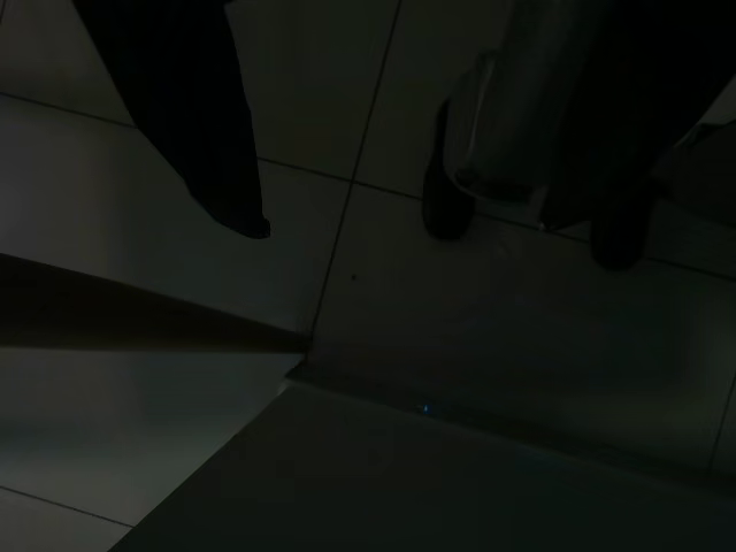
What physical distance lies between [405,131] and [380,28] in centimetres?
14.6

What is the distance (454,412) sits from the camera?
0.615 meters

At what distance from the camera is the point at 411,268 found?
63.1 cm

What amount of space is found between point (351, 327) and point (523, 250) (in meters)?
0.258

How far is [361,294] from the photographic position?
0.640 m

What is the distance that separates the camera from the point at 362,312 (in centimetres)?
64.1

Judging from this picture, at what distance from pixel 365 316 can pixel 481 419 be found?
0.686 feet

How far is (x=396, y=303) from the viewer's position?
0.635 m

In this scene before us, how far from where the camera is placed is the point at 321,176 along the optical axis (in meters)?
0.639

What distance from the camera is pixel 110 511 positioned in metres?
0.711

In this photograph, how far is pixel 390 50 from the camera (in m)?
0.621

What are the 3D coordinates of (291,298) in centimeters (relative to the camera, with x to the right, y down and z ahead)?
(-10.8, 2.1, 65.1)

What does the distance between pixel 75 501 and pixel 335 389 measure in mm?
495

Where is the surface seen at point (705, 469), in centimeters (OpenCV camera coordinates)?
(45.7, 25.2, 61.1)

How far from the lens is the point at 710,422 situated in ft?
2.001

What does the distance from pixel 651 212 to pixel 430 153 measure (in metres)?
0.297

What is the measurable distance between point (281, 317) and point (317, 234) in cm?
13.1

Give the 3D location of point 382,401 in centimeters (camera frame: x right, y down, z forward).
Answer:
(1.8, 14.8, 57.3)
